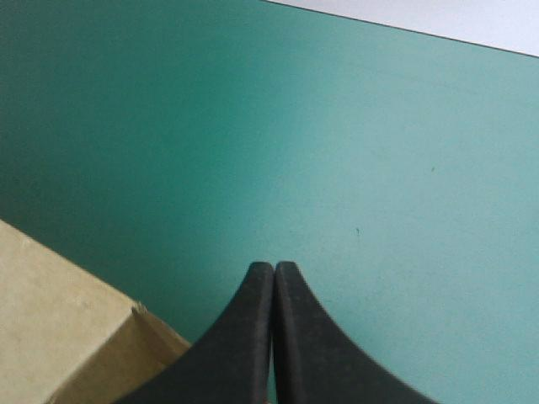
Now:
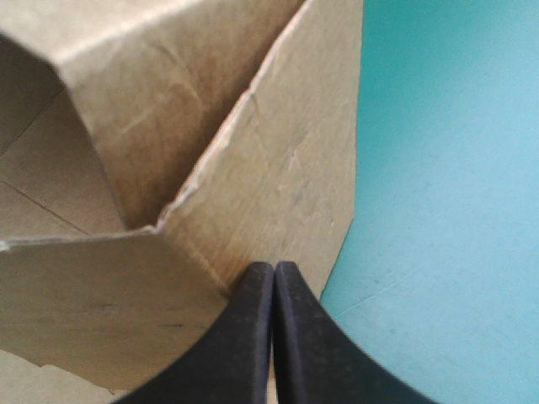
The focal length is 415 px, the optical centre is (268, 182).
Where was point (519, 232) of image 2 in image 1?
[325, 243]
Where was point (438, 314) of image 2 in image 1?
hidden
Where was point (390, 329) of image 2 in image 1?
hidden
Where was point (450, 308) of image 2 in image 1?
hidden
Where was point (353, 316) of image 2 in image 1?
hidden
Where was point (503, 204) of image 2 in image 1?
[313, 226]
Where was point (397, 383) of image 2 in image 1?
on the gripper
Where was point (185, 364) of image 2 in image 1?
on the gripper
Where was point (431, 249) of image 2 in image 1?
hidden
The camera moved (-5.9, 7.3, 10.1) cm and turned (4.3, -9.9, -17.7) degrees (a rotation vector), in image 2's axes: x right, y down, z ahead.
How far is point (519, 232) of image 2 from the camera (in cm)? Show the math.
Same point in image 1: (325, 243)
Lens distortion: small
Corrected for the turn = (325, 243) rotated by (-4.3, 9.9, 17.7) degrees = (373, 304)
Parallax in x = 373 - 519 = -146 px
Pixels from centre = 373 - 268 = 105 px
Depth = (focal length * move right - pixels from centre * move ahead) / parallax = (415 * (-5.9) - 105 * 10.1) / (-146) = (-2448.5 - 1060.5) / (-146) = -3509 / (-146) = 24.0 cm
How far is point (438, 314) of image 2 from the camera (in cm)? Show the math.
Same point in image 1: hidden, so can't triangulate
Depth ≈ 23.6 cm
